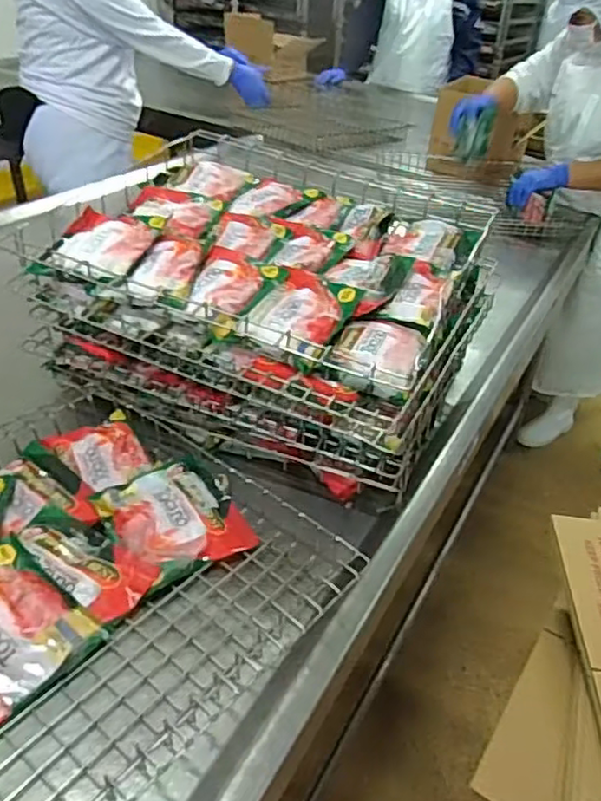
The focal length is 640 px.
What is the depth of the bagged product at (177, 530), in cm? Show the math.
Edges: (117, 565), (238, 509)
True span ≈ 14.6 cm
Span in the image = √((238 − 117)² + (565 − 509)²) = 133 px
Distance = focal length × true span ÷ span in the image = 640 × 14.6 ÷ 133 = 70.3 cm
